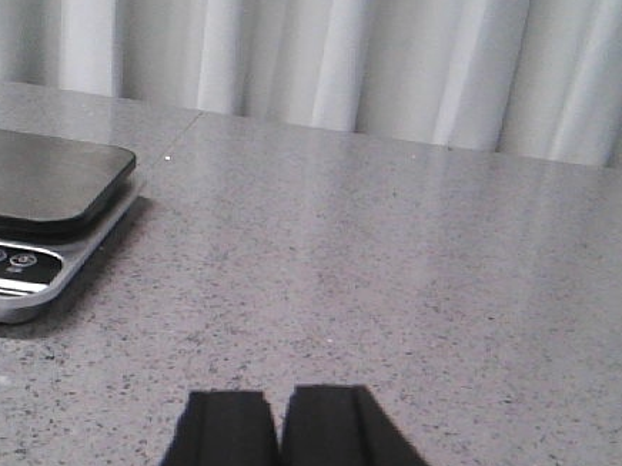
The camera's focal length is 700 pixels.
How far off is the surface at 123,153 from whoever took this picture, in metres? 0.457 metres
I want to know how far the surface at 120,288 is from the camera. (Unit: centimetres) 36.1 centimetres
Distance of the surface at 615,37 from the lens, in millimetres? 752 millimetres
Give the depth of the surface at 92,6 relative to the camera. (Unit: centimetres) 75.2 centimetres
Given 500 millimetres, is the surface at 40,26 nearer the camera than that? no
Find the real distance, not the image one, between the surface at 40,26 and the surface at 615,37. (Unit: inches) 24.4 inches
